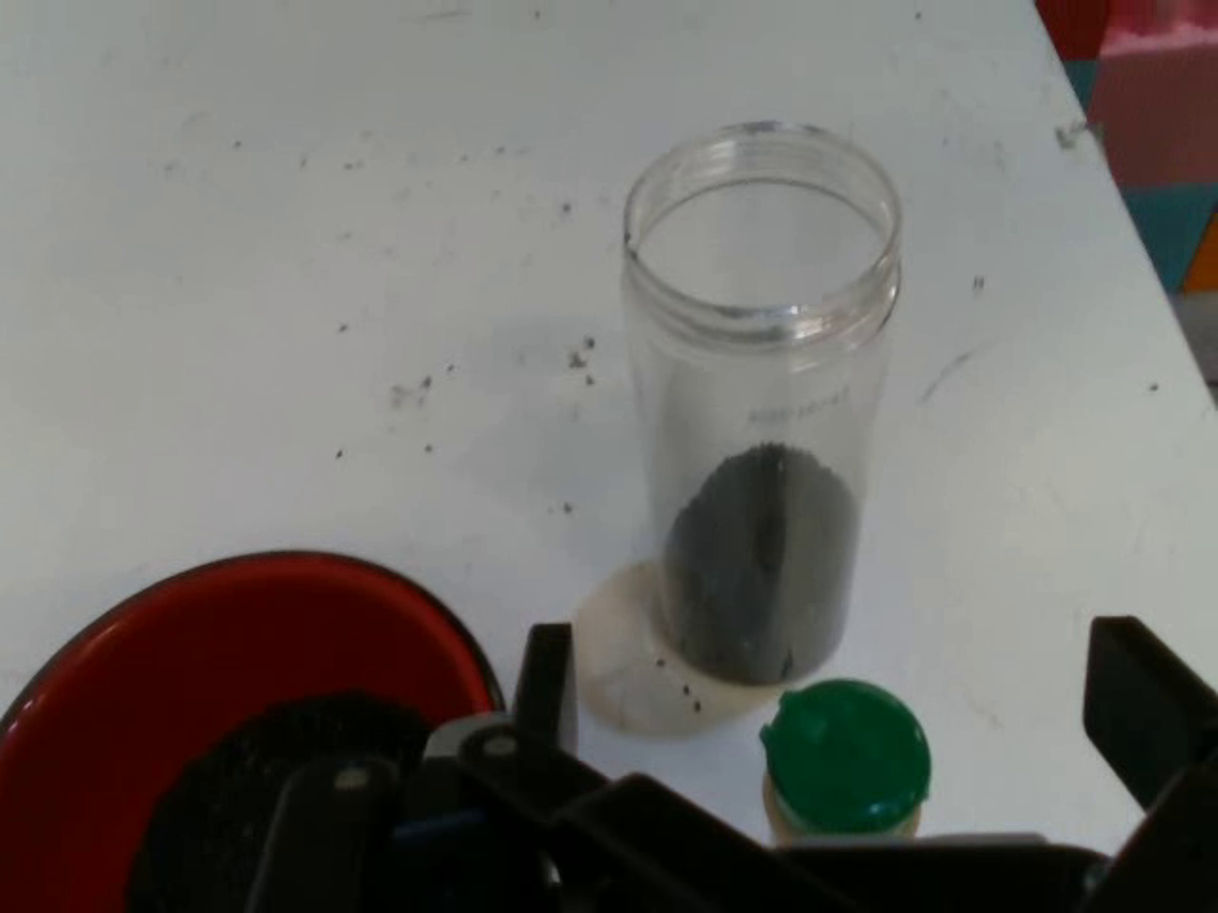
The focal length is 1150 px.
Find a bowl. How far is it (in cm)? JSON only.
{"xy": [181, 621], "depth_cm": 35.6}
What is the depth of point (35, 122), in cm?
59.9
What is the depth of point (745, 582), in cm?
32.9
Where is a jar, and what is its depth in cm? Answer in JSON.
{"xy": [762, 436], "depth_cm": 27.1}
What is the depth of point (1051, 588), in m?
0.391
